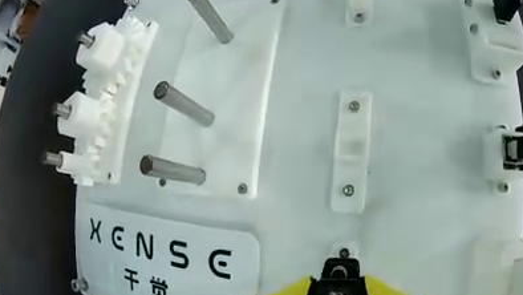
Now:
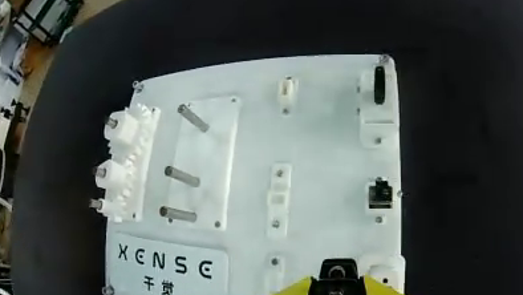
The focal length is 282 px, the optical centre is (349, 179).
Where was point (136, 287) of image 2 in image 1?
[114, 284]
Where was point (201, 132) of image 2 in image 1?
[219, 43]
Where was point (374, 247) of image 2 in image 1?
[493, 229]
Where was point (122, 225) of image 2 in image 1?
[94, 190]
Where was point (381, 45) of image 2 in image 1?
out of view
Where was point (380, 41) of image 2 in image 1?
out of view
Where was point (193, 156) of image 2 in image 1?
[205, 79]
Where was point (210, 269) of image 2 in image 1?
[227, 263]
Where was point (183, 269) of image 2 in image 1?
[183, 261]
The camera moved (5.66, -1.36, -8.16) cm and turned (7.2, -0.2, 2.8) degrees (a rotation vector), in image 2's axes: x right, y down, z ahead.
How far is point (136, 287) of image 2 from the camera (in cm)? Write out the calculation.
Match in image 1: (114, 284)
Lens distortion: too large to triangulate
Depth ≈ 19.9 cm
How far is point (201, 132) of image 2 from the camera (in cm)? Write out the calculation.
Match in image 1: (219, 43)
Lens distortion: too large to triangulate
Depth ≈ 22.8 cm
